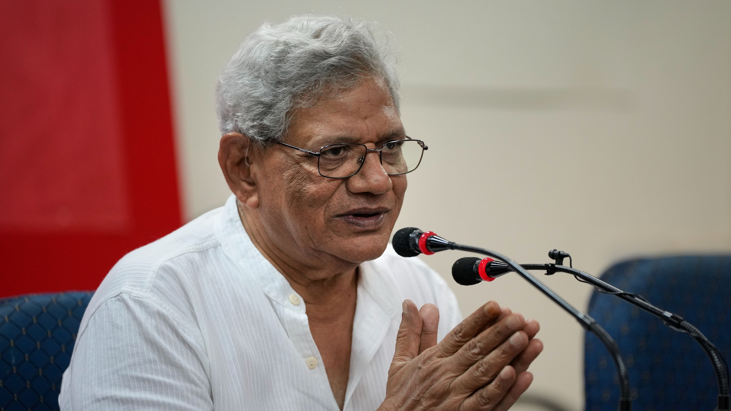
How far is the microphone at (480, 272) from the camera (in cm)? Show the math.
Opposite edges: (452, 275), (511, 270)
Actual size across the view: about 5.5 cm
Apparent size = sqrt((511 - 452)^2 + (275 - 270)^2) = 59 px
Focal length: about 2550 px
Depth = focal length * actual size / apparent size = 2550 * 5.5 / 59 = 237.7 cm
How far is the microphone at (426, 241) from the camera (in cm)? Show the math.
Opposite edges: (394, 249), (453, 243)
Actual size across the view: about 5.5 cm
Apparent size = sqrt((453 - 394)^2 + (249 - 243)^2) = 59 px
Depth = focal length * actual size / apparent size = 2550 * 5.5 / 59 = 237.7 cm
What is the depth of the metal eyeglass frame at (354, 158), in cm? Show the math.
Opposite edges: (276, 142), (422, 140)
Actual size across the view: about 14.0 cm
Apparent size = sqrt((422 - 276)^2 + (142 - 140)^2) = 146 px
Depth = focal length * actual size / apparent size = 2550 * 14.0 / 146 = 244.5 cm
